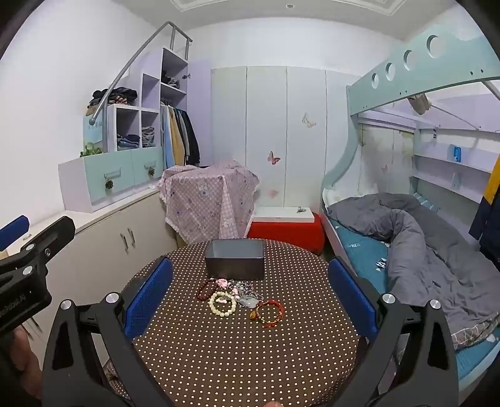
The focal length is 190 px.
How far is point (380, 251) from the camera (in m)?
0.983
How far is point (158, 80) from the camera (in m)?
1.204
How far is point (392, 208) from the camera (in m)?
1.298
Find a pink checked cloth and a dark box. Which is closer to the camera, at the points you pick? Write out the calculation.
Pink checked cloth: at (209, 204), depth ≈ 127.7 cm
Dark box: at (230, 259), depth ≈ 44.0 cm
Depths: 44.0 < 127.7
Closer: dark box
